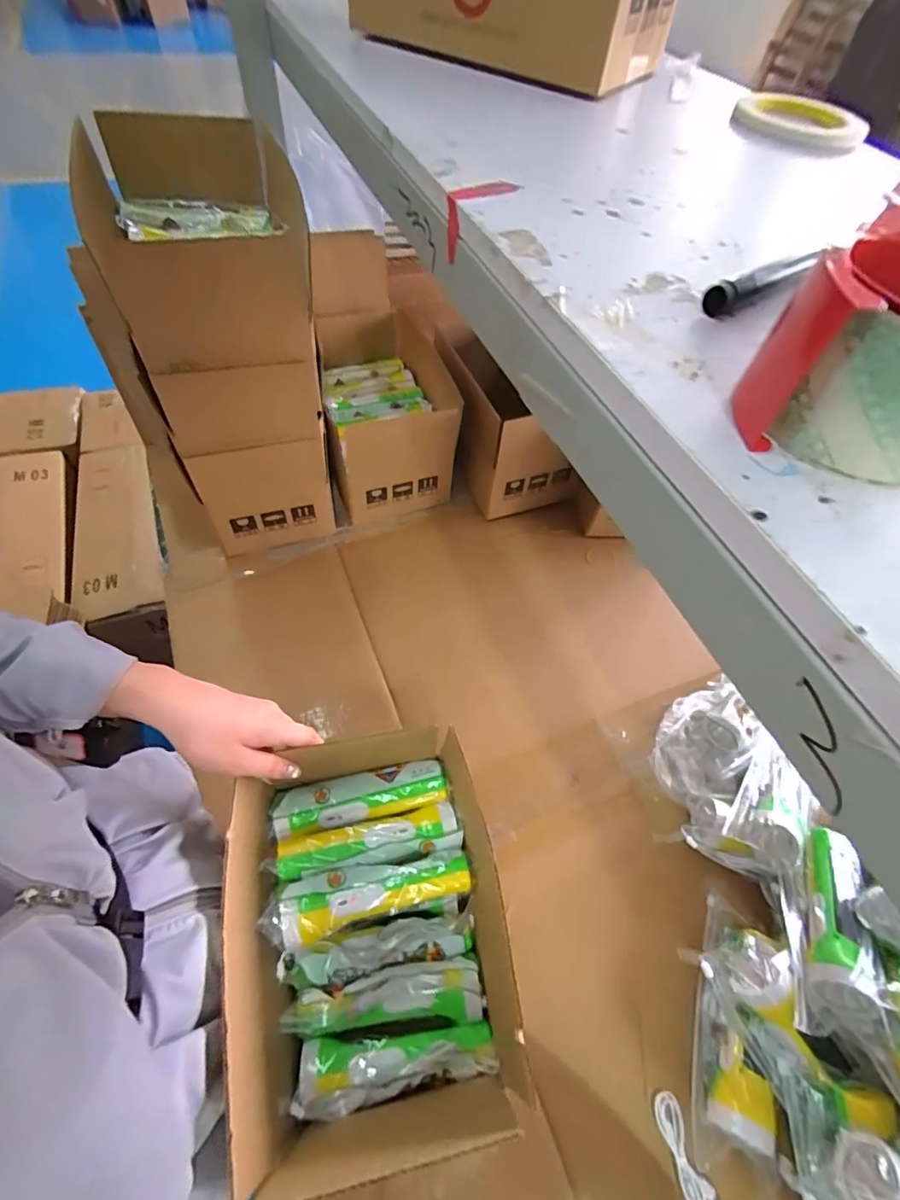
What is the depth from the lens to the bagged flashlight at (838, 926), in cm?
50.1
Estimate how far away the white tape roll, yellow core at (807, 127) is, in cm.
45.5
